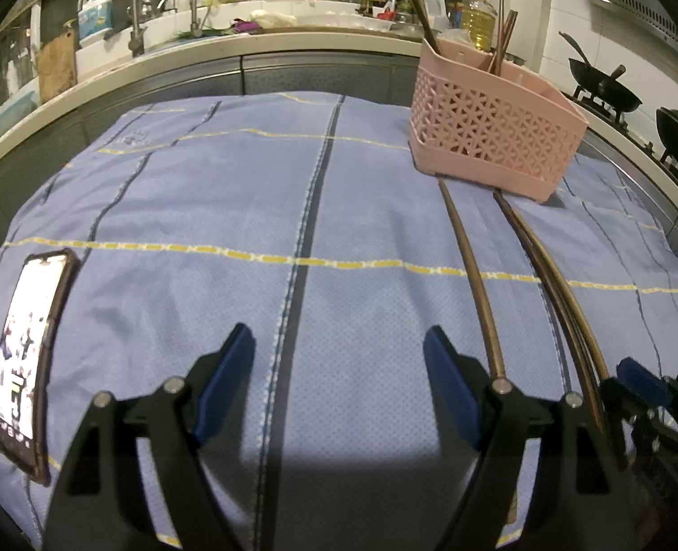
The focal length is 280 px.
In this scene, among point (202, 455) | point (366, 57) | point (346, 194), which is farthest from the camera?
point (366, 57)

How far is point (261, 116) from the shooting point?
0.905 ft

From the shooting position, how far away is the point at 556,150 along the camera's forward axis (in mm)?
174

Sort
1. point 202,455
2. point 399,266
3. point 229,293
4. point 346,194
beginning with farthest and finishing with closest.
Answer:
1. point 346,194
2. point 399,266
3. point 229,293
4. point 202,455

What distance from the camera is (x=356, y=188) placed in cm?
19.5

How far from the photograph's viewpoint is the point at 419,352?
0.12 meters

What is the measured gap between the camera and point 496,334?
13.2 centimetres

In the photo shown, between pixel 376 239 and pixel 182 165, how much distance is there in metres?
0.18

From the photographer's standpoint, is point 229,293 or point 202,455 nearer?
point 202,455

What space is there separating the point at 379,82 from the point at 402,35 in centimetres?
29.3

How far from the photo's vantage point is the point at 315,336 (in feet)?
0.41

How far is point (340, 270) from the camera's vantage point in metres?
0.15

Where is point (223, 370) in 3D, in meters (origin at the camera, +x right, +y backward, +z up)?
(-0.039, -0.084, -0.032)

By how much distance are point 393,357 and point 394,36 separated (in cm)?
83.1

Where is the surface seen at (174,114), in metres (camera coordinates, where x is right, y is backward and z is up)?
(-0.233, -0.289, 0.224)

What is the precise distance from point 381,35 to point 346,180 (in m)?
0.67

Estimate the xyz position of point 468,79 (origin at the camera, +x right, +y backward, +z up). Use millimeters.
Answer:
(97, -149, 144)

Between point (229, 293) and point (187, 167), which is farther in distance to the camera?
point (187, 167)

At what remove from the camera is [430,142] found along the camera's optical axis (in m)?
0.20

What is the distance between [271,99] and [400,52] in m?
0.45

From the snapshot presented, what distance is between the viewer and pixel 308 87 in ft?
1.70

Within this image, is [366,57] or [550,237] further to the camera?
[366,57]

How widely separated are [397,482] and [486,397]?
5.3 cm
